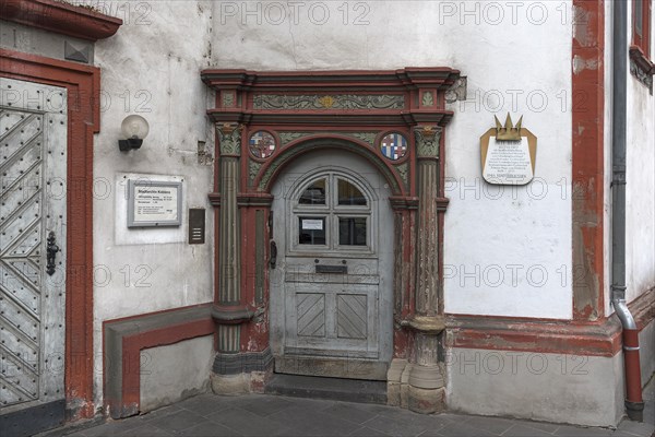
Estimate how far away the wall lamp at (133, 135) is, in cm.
484.4
